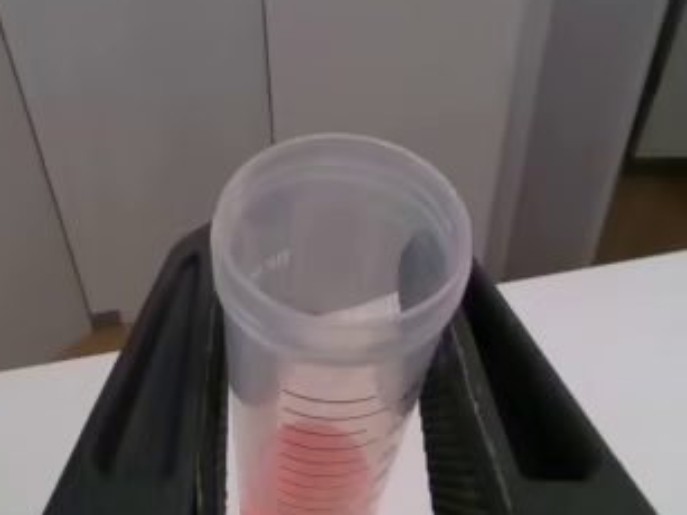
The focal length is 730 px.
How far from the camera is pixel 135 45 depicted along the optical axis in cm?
109.5

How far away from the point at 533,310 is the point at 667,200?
1407mm

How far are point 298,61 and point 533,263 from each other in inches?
25.12

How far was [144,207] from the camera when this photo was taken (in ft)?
4.21

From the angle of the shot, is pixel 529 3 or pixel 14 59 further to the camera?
pixel 14 59

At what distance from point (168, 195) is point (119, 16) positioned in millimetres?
333

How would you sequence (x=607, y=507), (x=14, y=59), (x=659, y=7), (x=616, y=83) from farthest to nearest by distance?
(x=616, y=83) > (x=659, y=7) > (x=14, y=59) > (x=607, y=507)

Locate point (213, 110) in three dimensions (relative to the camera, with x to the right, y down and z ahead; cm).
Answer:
(-21.8, -24.4, 119.6)

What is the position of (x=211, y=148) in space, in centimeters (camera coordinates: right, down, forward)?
(-23.0, -18.8, 124.0)

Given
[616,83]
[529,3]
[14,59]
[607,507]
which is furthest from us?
[616,83]

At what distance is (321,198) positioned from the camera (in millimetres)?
108

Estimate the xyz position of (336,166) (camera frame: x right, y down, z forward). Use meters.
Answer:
(-0.001, -0.013, 0.106)

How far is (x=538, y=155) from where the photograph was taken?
1.33 metres

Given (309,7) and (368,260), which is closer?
(368,260)

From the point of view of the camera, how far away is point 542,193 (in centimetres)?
137.8

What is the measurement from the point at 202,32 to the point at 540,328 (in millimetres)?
831

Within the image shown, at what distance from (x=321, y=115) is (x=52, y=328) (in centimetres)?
65.8

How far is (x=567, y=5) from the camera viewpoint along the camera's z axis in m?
1.15

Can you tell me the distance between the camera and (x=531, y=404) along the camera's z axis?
91mm

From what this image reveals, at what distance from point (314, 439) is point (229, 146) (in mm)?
1177

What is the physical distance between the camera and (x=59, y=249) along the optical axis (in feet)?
4.20

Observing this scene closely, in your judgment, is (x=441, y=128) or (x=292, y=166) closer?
(x=292, y=166)

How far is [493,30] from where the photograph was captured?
96.8cm
